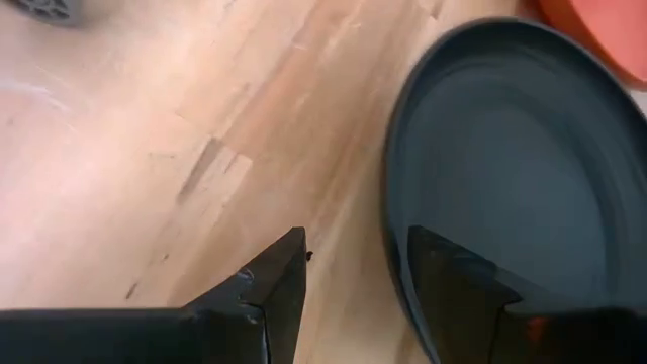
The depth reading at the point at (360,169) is 0.142 metres.
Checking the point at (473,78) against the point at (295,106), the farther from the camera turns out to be the point at (473,78).
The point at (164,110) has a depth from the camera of 0.116 metres.
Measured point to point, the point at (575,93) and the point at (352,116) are 0.137 metres apart.
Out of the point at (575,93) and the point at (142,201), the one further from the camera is the point at (575,93).
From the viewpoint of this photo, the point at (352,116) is 0.146 metres away.
